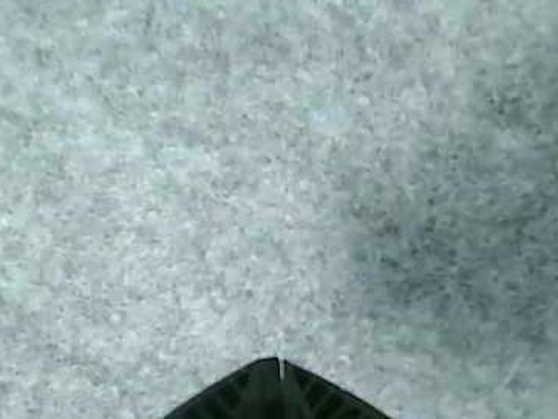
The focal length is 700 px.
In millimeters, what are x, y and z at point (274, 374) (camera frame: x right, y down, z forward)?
(-1, 30, 127)

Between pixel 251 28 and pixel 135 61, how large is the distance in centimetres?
2.6

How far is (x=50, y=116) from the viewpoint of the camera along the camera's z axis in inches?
6.19

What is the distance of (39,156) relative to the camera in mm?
159

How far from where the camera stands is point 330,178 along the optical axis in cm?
15.0

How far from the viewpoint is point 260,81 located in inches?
5.85

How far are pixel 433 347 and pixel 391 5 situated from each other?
0.239 feet

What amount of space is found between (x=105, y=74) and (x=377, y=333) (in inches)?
3.19

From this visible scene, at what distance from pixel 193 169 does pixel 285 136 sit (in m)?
0.021

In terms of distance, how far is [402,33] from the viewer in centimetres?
14.2

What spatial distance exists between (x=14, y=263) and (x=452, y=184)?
10.0cm

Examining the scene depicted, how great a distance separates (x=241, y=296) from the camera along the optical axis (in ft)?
0.516

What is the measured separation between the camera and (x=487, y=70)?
141 millimetres

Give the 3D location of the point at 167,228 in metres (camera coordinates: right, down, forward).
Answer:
(-0.025, 0.004, 0.157)

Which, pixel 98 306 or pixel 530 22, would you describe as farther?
pixel 98 306

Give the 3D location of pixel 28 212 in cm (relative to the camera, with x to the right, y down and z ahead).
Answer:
(-5.6, 0.1, 16.2)

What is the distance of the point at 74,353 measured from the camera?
0.544 ft

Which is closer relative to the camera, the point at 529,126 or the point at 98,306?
the point at 529,126

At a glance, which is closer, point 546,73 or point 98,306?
point 546,73

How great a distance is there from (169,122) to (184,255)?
0.029m

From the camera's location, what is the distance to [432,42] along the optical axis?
0.465ft
